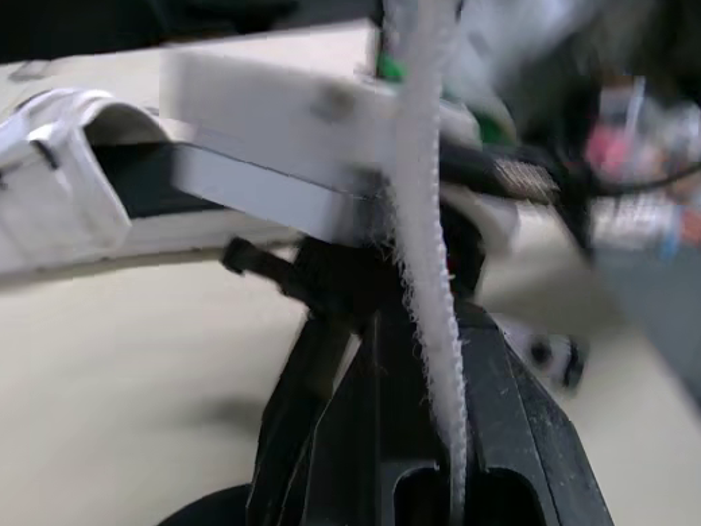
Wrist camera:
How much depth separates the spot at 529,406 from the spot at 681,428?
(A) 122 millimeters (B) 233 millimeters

(A)

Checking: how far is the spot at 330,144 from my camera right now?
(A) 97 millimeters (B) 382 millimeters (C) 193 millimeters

(A)

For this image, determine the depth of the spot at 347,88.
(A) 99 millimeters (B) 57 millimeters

(A)

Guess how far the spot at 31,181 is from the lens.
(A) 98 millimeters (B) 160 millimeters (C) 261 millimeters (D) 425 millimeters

(C)

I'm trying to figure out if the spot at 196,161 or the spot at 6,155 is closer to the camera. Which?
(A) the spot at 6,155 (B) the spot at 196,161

(B)

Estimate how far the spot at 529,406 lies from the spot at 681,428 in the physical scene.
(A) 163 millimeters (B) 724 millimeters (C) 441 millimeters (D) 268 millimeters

(A)

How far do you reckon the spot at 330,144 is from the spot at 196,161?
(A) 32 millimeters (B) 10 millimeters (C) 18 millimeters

(A)

